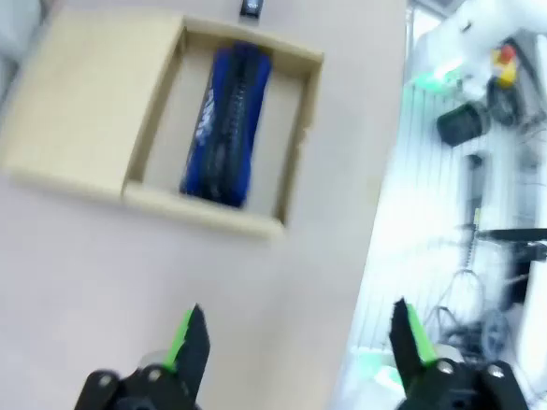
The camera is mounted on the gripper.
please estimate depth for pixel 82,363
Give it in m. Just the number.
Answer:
0.366
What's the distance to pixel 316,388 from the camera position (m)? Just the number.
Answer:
0.440
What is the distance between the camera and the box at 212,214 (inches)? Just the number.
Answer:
13.6
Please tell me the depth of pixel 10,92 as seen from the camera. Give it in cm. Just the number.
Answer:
38.4
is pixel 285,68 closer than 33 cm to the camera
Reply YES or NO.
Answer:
NO
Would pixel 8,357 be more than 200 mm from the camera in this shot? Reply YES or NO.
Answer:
YES
